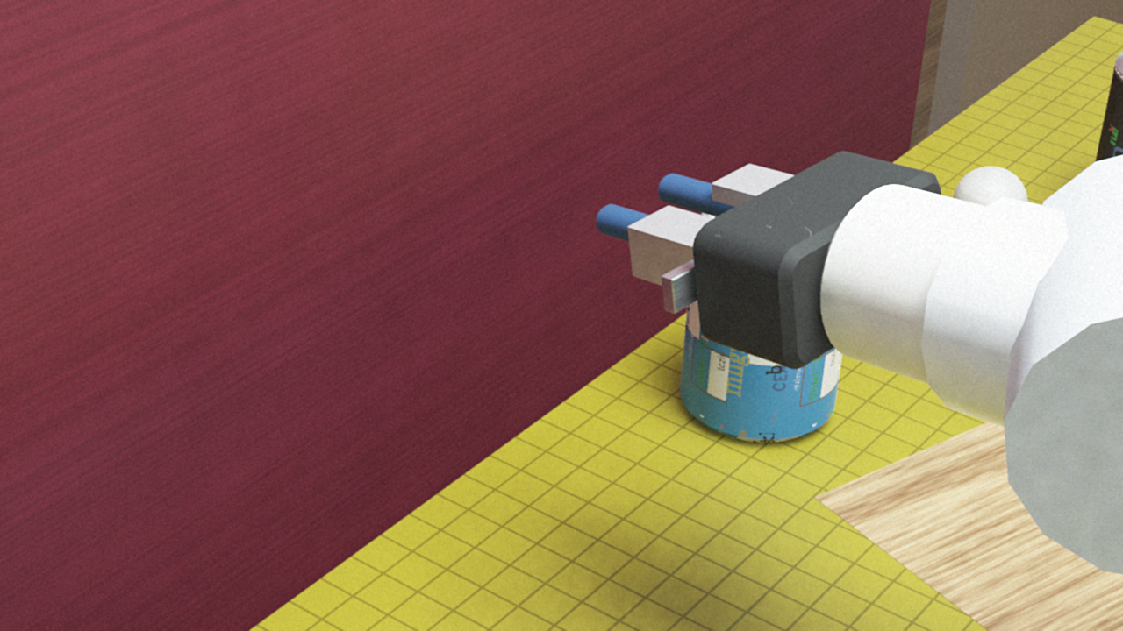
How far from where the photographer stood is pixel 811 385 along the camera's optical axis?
3.083 ft

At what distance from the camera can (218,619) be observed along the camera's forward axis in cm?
103.8

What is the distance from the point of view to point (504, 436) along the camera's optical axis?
1.22m

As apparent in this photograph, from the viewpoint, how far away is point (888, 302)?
0.68m

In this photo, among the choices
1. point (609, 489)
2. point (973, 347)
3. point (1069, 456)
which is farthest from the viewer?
point (609, 489)

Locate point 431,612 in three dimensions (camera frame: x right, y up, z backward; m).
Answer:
(-0.056, -0.128, -0.841)

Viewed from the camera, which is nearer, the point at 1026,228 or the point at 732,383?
the point at 1026,228

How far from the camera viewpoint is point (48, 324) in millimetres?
860

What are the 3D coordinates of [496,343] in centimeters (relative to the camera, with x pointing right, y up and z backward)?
(-3.9, -1.7, -117.2)

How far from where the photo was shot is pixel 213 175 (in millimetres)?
914

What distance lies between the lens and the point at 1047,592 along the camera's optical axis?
86.7 centimetres

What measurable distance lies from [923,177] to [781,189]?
0.05 meters

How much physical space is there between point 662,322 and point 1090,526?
738 millimetres

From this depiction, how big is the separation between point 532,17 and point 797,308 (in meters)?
0.43

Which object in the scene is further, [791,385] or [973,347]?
[791,385]

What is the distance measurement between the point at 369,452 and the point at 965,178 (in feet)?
1.24

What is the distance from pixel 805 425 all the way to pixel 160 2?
0.36m

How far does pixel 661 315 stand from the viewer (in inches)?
52.61

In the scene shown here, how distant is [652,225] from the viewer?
0.75 metres

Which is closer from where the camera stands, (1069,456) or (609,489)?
(1069,456)

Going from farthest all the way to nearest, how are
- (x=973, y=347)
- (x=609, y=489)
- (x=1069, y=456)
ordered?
1. (x=609, y=489)
2. (x=973, y=347)
3. (x=1069, y=456)

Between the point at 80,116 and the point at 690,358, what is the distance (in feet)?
1.03

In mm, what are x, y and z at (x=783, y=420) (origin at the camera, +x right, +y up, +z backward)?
(107, -51, -944)
